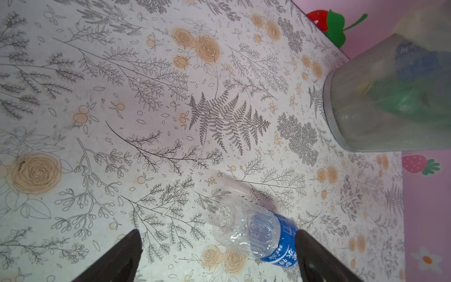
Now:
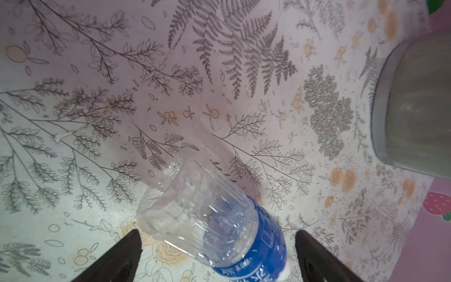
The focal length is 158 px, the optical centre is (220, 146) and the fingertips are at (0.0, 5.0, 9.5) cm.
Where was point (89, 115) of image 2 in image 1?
[174, 196]
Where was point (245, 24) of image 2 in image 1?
[234, 114]
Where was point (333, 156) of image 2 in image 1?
[314, 162]
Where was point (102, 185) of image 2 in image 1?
[188, 233]
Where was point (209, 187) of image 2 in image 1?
[249, 212]
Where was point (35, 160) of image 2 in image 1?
[156, 230]
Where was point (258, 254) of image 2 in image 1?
[286, 240]
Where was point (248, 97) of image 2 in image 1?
[248, 151]
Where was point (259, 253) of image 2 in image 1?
[286, 239]
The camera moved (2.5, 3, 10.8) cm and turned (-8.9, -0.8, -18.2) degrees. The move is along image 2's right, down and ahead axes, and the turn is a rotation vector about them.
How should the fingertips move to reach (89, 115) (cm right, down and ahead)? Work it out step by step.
Match in image 1: (174, 196)
Lens distortion: small
Corrected for the turn = (174, 196) rotated by (8.9, 0.8, 18.2) degrees = (169, 155)
Parallax in x = 169 - 89 = 80 px
Pixels from centre = 169 - 220 = -51 px
Depth = (focal length * move right - pixels from centre * move ahead) / parallax = (158 * 2.5 - (-51) * 10.8) / 80 = (395 - (-550.8)) / 80 = 945.8 / 80 = 11.8 cm
Right of the camera: about -9.8 cm
Down from the camera: about -2.1 cm
From the fingertips = (right, down, depth) - fingertips = (-9.8, -2.1, 11.8) - (0.0, 5.0, 9.5) = (-9.8, -7.1, 2.3) cm
Is that point where the fingertips would close? no
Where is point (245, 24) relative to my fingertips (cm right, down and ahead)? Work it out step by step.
Match in image 1: (234, 114)
Lens distortion: small
Corrected for the turn = (234, 114) rotated by (8.9, 0.8, 18.2) degrees = (251, 94)
Parallax in y = 94 - 24 = 70 px
Pixels from centre = 94 - 146 = -52 px
Depth = (focal length * move down - pixels from centre * move ahead) / parallax = (158 * 3 - (-52) * 10.8) / 70 = (474 - (-561.6)) / 70 = 1035.6 / 70 = 14.8 cm
Right of the camera: about 2.4 cm
Down from the camera: about -10.7 cm
From the fingertips = (right, down, depth) - fingertips = (2.4, -10.7, 14.8) - (0.0, 5.0, 9.5) = (2.4, -15.7, 5.3) cm
Is that point where the fingertips would close? no
